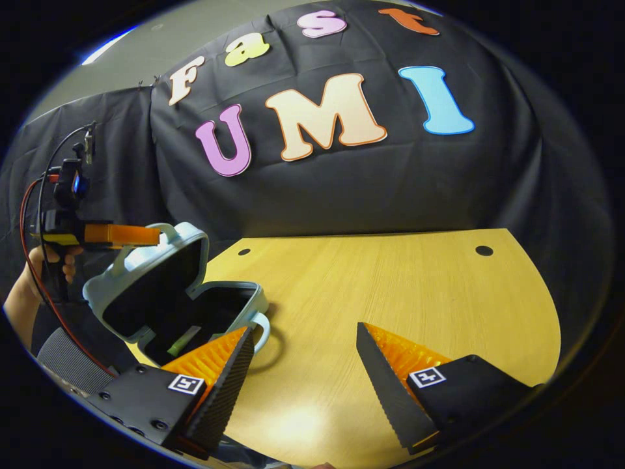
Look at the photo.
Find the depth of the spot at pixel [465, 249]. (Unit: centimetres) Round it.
The spot at pixel [465, 249] sits about 51 cm away.

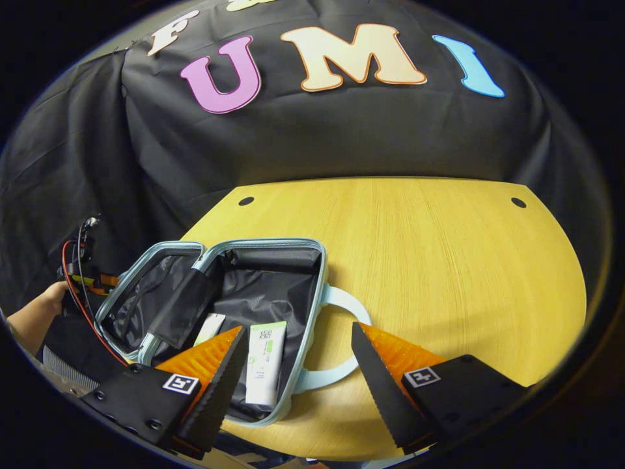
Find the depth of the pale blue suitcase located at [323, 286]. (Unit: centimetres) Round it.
The pale blue suitcase located at [323, 286] sits about 29 cm away.

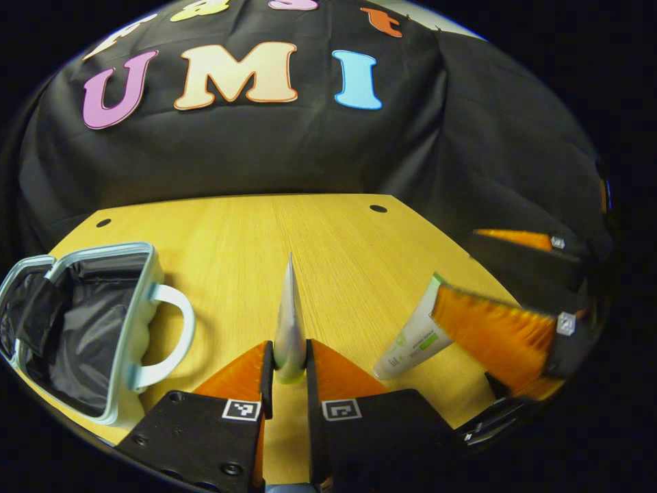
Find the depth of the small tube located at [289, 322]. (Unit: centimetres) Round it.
The small tube located at [289, 322] sits about 10 cm away.

